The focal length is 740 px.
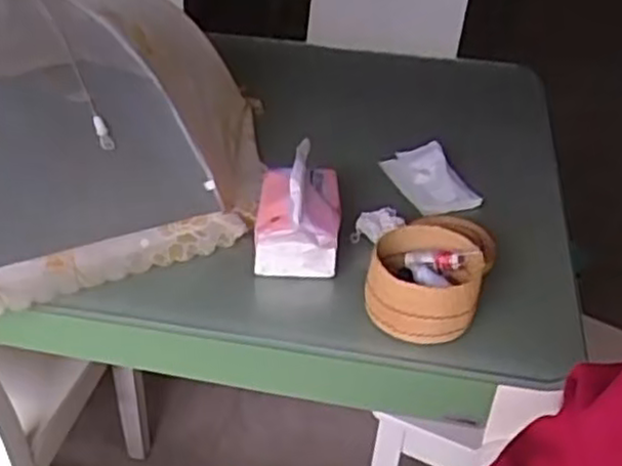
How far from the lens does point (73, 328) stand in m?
0.774

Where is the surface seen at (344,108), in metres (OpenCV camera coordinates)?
(0.055, -0.204, 1.256)

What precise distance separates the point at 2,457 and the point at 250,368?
1.446 feet

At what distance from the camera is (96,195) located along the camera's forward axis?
3.630 feet

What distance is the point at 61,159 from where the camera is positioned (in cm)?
106.2

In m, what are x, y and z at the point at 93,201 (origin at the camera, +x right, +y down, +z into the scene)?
(-0.325, -0.046, 1.111)

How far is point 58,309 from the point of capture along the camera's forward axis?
2.517 ft

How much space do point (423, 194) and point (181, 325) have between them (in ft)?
1.259

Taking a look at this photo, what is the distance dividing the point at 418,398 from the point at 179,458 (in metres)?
0.885

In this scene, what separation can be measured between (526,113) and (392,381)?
0.709 meters

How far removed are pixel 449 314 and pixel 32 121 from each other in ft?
2.078

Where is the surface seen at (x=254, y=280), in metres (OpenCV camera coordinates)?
(-0.063, 0.053, 0.818)

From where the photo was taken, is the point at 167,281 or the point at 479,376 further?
the point at 167,281

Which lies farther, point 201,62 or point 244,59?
point 244,59

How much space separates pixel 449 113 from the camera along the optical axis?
4.278ft

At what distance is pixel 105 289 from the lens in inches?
31.00

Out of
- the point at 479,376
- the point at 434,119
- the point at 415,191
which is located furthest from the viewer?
the point at 434,119

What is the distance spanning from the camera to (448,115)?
1301 millimetres

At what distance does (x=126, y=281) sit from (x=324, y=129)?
0.526 metres

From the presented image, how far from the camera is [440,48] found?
6.735 ft

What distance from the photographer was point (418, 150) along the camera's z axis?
1.039 m

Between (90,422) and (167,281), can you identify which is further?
(90,422)

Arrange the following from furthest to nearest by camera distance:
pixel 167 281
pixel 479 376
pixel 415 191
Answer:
pixel 415 191, pixel 167 281, pixel 479 376
